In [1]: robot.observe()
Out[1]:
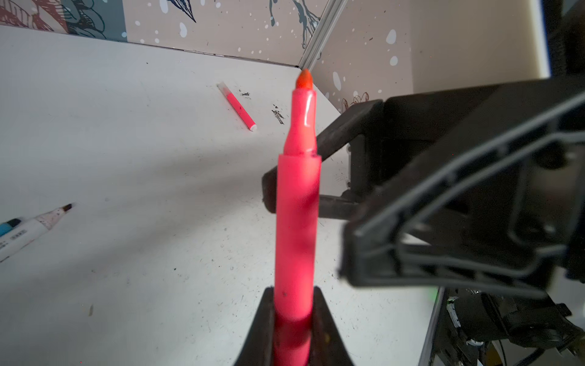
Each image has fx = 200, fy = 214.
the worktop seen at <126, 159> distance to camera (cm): 27.0
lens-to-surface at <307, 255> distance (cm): 6.7
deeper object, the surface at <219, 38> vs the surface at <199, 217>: surface at <219, 38>
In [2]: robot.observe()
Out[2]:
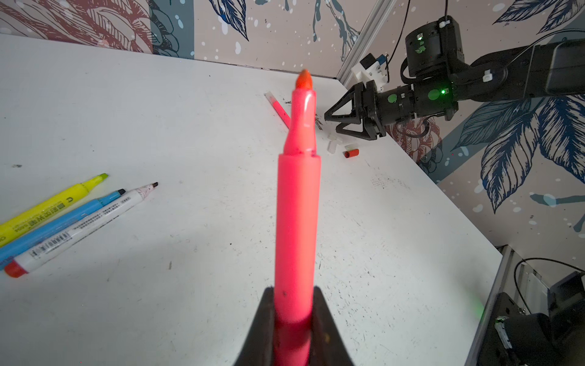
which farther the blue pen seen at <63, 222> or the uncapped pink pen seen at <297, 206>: blue pen
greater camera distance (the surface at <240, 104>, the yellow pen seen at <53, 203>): surface at <240, 104>
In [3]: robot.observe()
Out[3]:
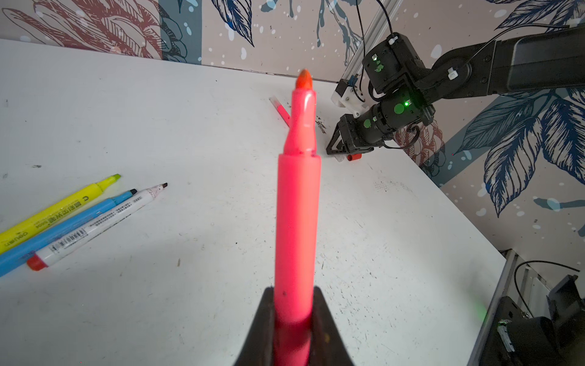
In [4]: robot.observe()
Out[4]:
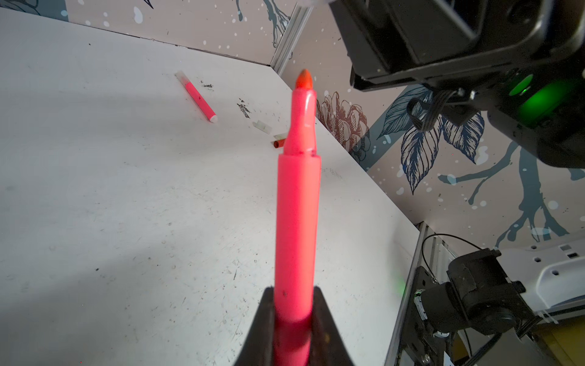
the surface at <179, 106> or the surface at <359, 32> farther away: surface at <179, 106>
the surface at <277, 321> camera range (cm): 6.9
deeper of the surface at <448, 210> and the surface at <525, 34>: surface at <448, 210>
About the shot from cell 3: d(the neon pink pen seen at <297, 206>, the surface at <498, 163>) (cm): 72.4
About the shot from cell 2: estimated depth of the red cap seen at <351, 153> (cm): 49.1
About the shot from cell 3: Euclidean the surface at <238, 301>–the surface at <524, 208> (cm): 71.1
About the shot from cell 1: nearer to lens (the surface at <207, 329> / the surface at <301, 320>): surface at <301, 320>
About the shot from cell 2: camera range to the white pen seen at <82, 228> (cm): 20.0
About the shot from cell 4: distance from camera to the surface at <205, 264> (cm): 23.8
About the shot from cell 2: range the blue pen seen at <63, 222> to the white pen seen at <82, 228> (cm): 1.8
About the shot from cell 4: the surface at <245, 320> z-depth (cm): 22.5
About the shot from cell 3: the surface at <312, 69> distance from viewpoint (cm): 73.7
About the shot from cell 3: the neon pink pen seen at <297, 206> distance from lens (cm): 6.5
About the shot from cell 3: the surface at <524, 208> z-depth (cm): 51.8
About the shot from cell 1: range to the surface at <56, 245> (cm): 19.3
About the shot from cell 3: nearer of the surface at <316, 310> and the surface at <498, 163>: surface at <316, 310>
